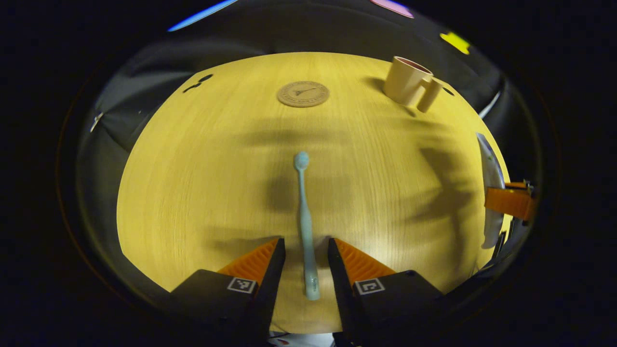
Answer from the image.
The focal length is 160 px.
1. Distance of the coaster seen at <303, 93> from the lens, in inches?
Around 8.8 in
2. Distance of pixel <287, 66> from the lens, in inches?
Around 11.2 in
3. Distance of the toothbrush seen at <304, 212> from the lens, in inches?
Around 5.6 in
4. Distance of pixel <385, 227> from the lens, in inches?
Around 5.5 in
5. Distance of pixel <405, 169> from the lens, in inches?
Around 6.5 in
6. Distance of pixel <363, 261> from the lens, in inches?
Around 3.6 in
